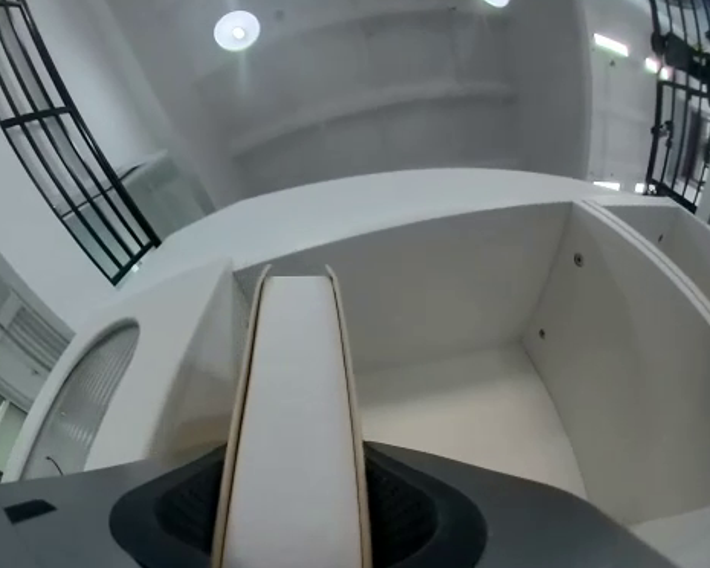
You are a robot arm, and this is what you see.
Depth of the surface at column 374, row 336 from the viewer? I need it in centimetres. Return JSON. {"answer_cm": 30.1}
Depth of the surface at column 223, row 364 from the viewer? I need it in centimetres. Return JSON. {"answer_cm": 16.4}
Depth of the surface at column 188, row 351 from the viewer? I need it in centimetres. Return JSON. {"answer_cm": 12.6}
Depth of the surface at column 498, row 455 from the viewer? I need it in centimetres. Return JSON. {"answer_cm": 23.7}
